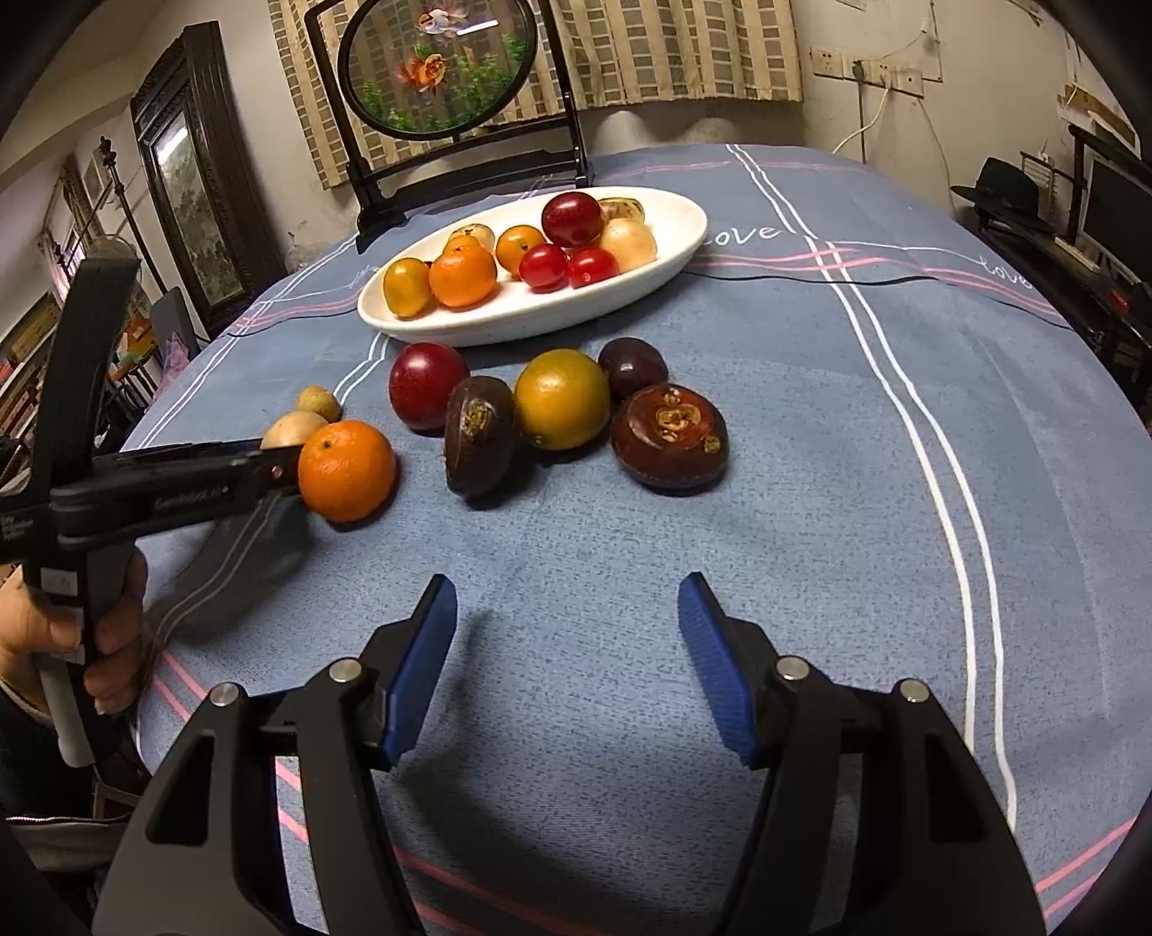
- Would a finger opening of 60 millimeters be wide enough for the brown fruit near (x=669, y=437)? Yes or no?
- Yes
- To get to the yellow fruit near (x=561, y=394) in this view, which way must the orange near (x=345, y=469) slide, left or right?
- Right
- Hey, in this wrist-cam shot, is the white plate near (x=513, y=313) down or up from the orange near (x=345, y=469)?
- Up
- If the orange near (x=345, y=469) stays put, which way does the brown fruit near (x=669, y=437) go to reach it, right or left?
- Left
